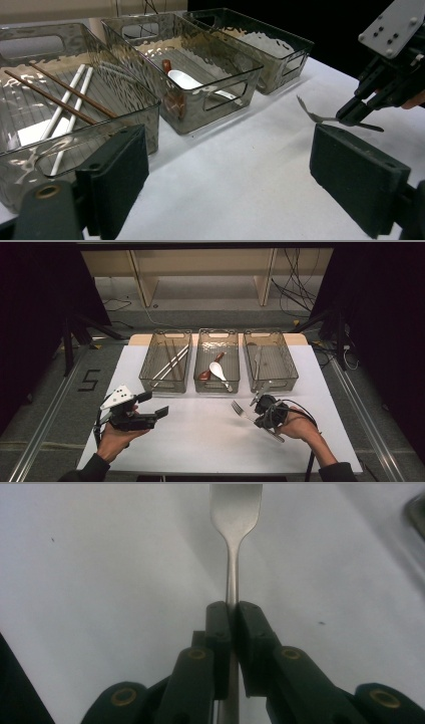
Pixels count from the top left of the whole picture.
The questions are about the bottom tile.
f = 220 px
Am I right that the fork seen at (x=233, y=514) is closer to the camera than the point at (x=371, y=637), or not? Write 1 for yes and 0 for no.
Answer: 1
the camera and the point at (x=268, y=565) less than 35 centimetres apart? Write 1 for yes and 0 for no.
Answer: 1
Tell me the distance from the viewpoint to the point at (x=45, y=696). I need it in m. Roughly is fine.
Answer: 0.14 metres
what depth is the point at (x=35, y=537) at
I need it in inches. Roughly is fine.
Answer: 6 inches
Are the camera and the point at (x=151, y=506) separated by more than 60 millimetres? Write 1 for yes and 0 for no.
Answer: 1
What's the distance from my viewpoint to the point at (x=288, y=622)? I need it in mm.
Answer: 141 millimetres
